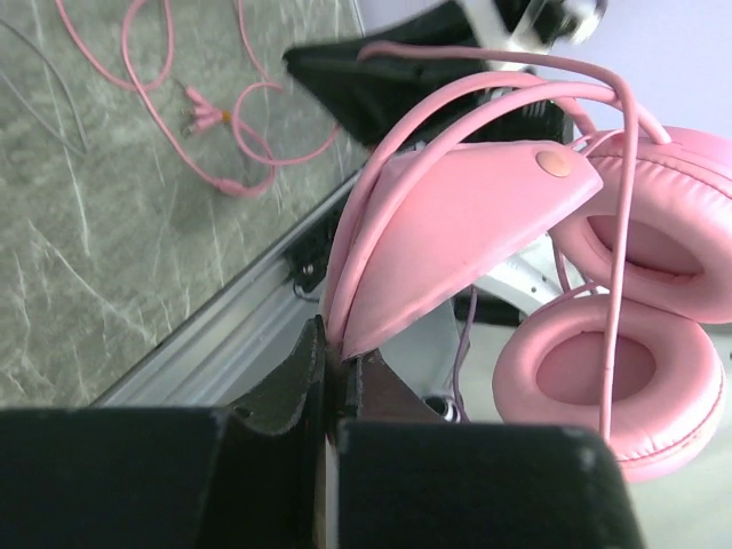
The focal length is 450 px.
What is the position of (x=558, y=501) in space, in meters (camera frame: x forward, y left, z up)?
(0.030, -0.013, -0.015)

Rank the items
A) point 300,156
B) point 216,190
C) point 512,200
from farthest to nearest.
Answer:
point 300,156, point 216,190, point 512,200

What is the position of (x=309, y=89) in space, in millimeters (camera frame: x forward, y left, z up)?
(279, 34, 117)

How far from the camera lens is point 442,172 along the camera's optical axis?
128 mm

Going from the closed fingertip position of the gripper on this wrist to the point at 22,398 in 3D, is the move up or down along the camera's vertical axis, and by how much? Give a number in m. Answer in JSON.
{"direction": "down", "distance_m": 0.074}

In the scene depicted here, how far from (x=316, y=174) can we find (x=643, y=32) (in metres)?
0.468

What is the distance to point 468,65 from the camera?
0.276 metres

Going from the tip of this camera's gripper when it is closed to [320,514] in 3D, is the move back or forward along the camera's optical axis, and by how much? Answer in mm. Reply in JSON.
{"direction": "back", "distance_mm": 71}

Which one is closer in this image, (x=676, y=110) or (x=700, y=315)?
(x=700, y=315)

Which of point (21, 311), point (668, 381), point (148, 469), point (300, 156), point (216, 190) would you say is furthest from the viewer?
point (300, 156)

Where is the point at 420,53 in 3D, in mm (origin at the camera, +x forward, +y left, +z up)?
(288, -36, 145)

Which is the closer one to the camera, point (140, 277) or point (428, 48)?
point (428, 48)

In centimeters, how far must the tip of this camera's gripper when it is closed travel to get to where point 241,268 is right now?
38.0

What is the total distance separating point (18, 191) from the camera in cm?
32.4

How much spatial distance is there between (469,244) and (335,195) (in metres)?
0.535

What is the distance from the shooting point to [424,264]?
0.375 ft

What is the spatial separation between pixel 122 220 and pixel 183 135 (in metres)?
0.104

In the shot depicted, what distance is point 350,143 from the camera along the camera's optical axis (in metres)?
0.666

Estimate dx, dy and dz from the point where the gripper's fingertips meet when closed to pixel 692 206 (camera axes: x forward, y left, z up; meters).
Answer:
(0.013, -0.126, 0.044)

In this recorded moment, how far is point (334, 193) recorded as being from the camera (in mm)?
636

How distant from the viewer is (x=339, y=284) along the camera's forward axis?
11.9 cm

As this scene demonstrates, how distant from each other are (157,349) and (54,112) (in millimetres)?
218

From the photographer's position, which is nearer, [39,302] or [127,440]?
[127,440]

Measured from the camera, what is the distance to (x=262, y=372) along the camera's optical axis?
21.14 inches

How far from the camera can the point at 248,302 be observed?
51.5cm

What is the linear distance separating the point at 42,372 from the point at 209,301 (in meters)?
0.164

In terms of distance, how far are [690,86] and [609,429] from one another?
0.627m
